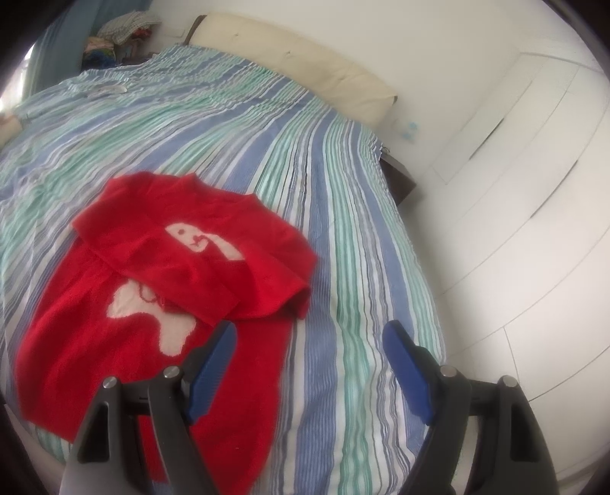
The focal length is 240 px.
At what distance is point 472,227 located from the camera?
3.731ft

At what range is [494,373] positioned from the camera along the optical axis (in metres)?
0.698

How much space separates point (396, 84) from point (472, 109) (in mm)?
712

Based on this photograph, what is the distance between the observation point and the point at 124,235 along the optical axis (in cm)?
25.9

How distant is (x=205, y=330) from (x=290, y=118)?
1120 mm

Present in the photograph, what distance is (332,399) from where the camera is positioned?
27.5cm

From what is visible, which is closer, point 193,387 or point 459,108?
point 193,387

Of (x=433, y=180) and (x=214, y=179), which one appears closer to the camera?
(x=214, y=179)

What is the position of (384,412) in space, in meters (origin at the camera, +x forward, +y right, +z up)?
(0.296, 0.117, -0.235)

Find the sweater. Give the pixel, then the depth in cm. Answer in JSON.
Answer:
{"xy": [145, 312], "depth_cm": 22.0}

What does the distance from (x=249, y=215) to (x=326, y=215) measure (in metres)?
0.201

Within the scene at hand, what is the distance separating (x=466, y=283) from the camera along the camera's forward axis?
1.058 m

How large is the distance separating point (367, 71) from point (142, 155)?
5.155ft

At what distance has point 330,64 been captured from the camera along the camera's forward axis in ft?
3.738

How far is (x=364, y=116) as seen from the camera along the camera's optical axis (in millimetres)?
1363

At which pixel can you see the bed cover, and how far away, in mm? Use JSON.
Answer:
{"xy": [343, 228], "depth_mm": 538}

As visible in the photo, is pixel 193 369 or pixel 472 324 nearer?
pixel 193 369

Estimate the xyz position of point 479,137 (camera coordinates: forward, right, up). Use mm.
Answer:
(1221, 1273, 928)

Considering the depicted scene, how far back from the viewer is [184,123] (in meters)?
0.532
